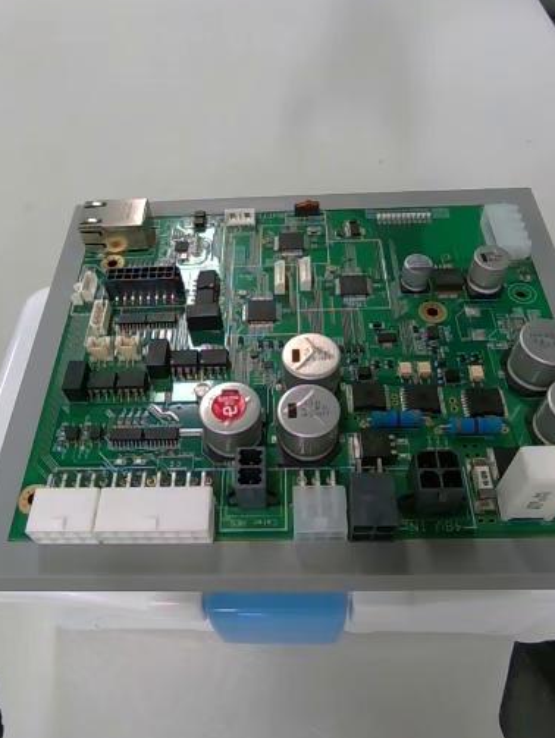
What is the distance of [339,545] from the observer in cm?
15.4

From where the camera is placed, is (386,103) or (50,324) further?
(386,103)

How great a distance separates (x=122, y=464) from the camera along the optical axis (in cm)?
17.2

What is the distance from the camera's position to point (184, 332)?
0.203 m

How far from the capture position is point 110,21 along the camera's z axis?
727 millimetres

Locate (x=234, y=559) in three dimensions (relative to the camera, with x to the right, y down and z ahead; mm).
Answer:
(-12, 52, 153)

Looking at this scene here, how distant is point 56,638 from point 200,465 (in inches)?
7.32

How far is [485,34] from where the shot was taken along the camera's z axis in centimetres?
65.7

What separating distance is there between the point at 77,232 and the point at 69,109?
44.3 cm

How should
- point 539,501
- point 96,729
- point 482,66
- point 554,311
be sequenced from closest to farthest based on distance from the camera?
point 539,501 < point 554,311 < point 96,729 < point 482,66

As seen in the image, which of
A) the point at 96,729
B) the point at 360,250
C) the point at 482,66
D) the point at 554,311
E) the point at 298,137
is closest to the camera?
the point at 554,311

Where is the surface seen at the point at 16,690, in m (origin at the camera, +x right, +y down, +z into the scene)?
(-0.130, 0.161, 0.273)

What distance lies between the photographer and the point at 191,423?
18.0 centimetres

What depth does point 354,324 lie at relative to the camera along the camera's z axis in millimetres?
202

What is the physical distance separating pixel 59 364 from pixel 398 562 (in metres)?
0.128

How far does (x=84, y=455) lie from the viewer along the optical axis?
0.174 meters

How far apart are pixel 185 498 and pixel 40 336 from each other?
9.1cm

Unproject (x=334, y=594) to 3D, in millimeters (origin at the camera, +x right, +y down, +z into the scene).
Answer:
(19, 77, 191)

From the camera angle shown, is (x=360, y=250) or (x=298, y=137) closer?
(x=360, y=250)

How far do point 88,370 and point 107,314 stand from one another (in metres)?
0.026

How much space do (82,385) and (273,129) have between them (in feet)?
1.457

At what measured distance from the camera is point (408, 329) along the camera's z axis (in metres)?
0.200

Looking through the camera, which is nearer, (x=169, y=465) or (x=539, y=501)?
(x=539, y=501)
